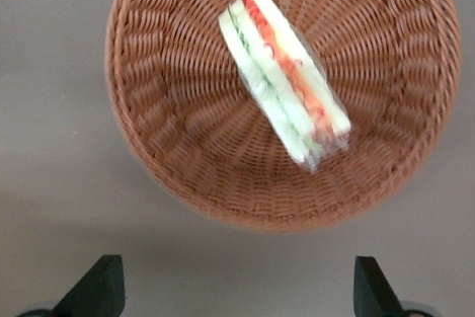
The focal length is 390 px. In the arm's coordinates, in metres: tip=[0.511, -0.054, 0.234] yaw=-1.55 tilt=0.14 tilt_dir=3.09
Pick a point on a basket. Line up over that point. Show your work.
Basket: pixel (168, 142)
Where the gripper would land: (259, 119)
Error right in the image ≈ -0.085 m
Error up in the image ≈ -0.016 m
Image right, in the arm's axes = (cos(yaw), sin(yaw)) = (cos(-1.55), sin(-1.55)) = (0.021, -1.000)
Image up, in the arm's axes = (-sin(yaw), cos(yaw)) = (1.000, 0.021)
Move = error right × image right + error up × image up = -0.085 × (0.021, -1.000) + (-0.016) × (1.000, 0.021) = (-0.018, 0.085) m
Goal = tip + move = (0.511, -0.054) + (-0.018, 0.085) = (0.493, 0.031) m
Distance to move = √((-0.018)² + 0.085²) = 0.087 m
Already lined up (within 0.02 m)? 0.087 ≥ 0.02, so no
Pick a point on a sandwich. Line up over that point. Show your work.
Sandwich: pixel (284, 88)
Where the gripper would land: (259, 119)
Error right in the image ≈ 0.021 m
Error up in the image ≈ 0.048 m
Image right, in the arm's axes = (cos(yaw), sin(yaw)) = (cos(-1.55), sin(-1.55)) = (0.021, -1.000)
Image up, in the arm's axes = (-sin(yaw), cos(yaw)) = (1.000, 0.021)
Move = error right × image right + error up × image up = 0.021 × (0.021, -1.000) + 0.048 × (1.000, 0.021) = (0.048, -0.020) m
Goal = tip + move = (0.511, -0.054) + (0.048, -0.020) = (0.559, -0.074) m
Distance to move = √(0.048² + (-0.020)²) = 0.052 m
Already lined up (within 0.02 m)? 0.052 ≥ 0.02, so no
